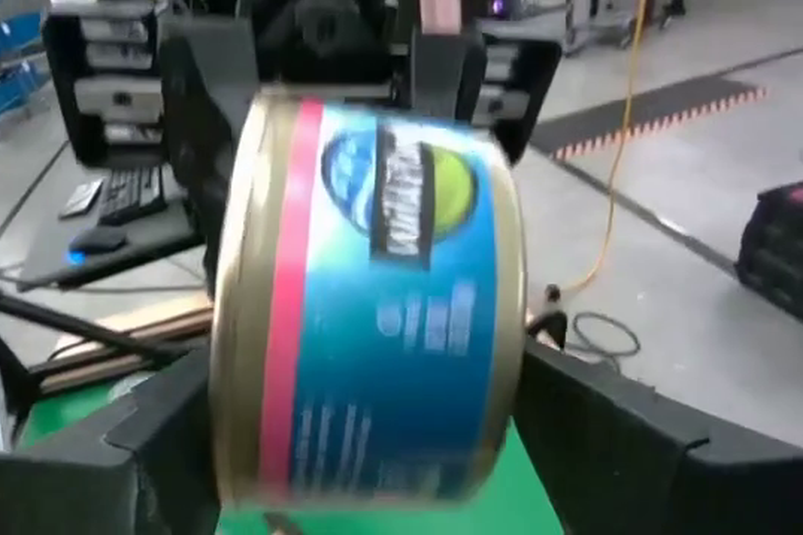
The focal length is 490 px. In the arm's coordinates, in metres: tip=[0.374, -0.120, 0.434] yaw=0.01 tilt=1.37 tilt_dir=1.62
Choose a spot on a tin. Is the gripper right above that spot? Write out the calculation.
Tin: pixel (363, 296)
Going straight down, the gripper lands at: (380, 351)
Gap right in the picture ≈ -0.001 m
Gap up in the picture ≈ -0.020 m, after correcting for the viewing angle (in raw pixels, the point is above the landing spot)
Picture right, in the arm's axes = (cos(yaw), sin(yaw)) = (cos(0.01), sin(0.01)) = (1.000, 0.010)
Picture up, in the arm's axes = (-sin(yaw), cos(yaw)) = (-0.010, 1.000)
Move = gap right · picture right + gap up · picture up = -0.001 · (1.000, 0.010) + (-0.020) · (-0.010, 1.000) = (-0.001, -0.020) m
New position = tip + move = (0.374, -0.120) + (-0.001, -0.020) = (0.373, -0.140) m
Length of the move = √((-0.001)² + (-0.020)²) = 0.02002 m
Lined up (within 0.02 m)? 0.02002 ≥ 0.02, so no
